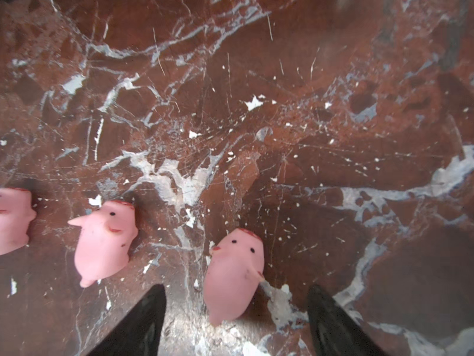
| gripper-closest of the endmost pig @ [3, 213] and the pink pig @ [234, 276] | pink pig |
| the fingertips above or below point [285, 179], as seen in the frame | below |
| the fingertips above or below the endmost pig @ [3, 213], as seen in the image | below |
